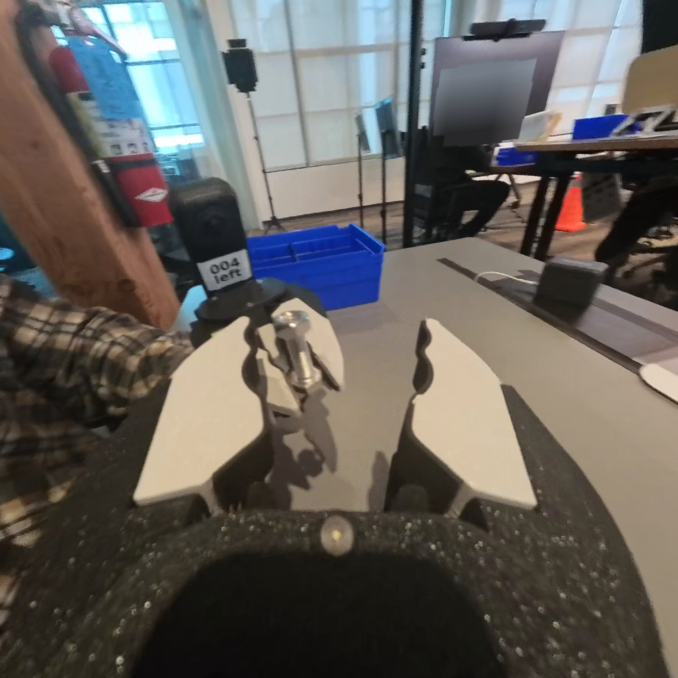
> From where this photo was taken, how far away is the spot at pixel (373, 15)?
About 3.82 meters
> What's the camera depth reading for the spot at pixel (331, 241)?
About 0.64 meters
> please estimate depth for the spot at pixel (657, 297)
About 1.65 meters
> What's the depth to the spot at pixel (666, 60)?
About 1.26 meters
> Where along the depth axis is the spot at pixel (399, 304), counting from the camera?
About 0.51 meters
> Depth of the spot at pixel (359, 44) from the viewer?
About 3.94 meters
